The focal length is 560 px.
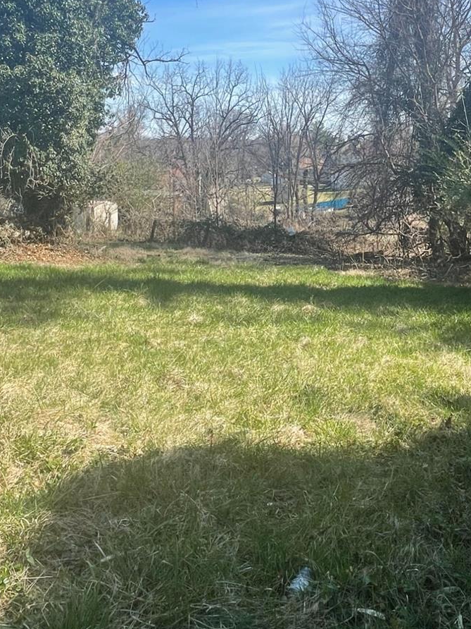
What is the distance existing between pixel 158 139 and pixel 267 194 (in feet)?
17.7

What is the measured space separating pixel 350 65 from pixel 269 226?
5.32m

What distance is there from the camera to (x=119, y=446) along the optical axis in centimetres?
349

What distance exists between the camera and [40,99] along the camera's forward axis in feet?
37.9

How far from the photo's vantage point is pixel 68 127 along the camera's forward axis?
39.4 ft

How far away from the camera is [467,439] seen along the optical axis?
3.58 meters

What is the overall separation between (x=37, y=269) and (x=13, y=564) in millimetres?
7617

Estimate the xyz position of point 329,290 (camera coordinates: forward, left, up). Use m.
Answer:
(8.98, -1.51, 0.41)

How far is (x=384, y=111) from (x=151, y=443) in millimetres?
13431

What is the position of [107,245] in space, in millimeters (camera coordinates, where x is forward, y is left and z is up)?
(14215, 3193, 1759)

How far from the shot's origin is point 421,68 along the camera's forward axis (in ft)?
46.6

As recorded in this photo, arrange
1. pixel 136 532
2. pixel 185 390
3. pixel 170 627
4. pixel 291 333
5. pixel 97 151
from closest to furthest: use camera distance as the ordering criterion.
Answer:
pixel 170 627 → pixel 136 532 → pixel 185 390 → pixel 291 333 → pixel 97 151

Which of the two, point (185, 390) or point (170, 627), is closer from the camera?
point (170, 627)

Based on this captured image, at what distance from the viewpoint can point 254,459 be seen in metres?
3.36

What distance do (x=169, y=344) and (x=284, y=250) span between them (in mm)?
10789

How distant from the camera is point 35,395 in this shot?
4111 mm

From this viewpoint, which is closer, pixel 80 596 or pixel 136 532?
pixel 80 596

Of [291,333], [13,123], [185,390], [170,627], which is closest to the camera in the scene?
[170,627]

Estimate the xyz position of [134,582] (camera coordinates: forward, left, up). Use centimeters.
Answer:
(236, 39, -103)

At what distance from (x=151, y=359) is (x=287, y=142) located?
2077cm

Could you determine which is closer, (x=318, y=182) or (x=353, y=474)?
(x=353, y=474)

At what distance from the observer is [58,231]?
12965mm

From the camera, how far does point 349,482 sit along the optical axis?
3.11 metres
